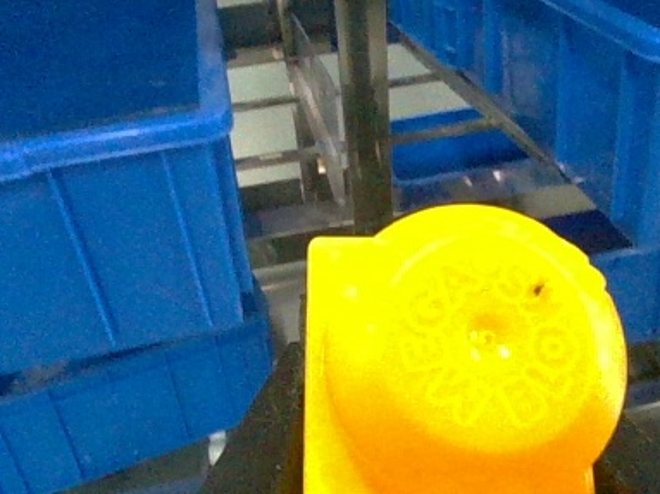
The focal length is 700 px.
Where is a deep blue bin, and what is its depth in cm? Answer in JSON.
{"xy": [19, 439], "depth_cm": 82.3}
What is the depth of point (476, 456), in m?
0.063
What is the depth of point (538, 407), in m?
0.064
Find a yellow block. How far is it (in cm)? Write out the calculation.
Pixel: (467, 350)
Edges: (307, 407), (619, 411)
Size in the image = √((619 - 307)² + (411 - 407)²) = 312 px
Real size ≈ 3.1 cm
Depth = focal length · real size / size in the image = 700 · 3.1 / 312 = 7.0 cm
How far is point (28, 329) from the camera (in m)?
0.455
